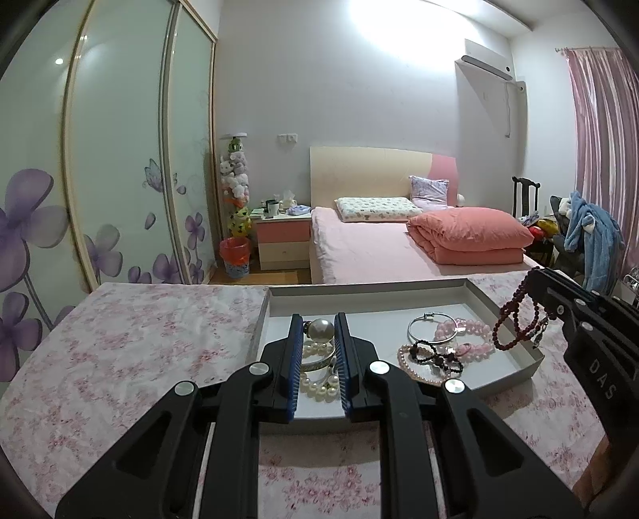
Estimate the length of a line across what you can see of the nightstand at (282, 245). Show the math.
Real size ~ 47.0 cm
Edges: (281, 214), (283, 269)
Apparent size = sqrt((283 - 281)**2 + (269 - 214)**2) = 55 px
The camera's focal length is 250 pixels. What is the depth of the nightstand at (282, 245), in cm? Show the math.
Depth = focal length * real size / apparent size = 250 * 47.0 / 55 = 213.6 cm
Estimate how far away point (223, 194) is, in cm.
202.9
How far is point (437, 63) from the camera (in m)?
1.73
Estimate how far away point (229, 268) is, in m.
1.96
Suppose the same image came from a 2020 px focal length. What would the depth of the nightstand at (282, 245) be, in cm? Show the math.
Depth = focal length * real size / apparent size = 2020 * 47.0 / 55 = 1726.2 cm
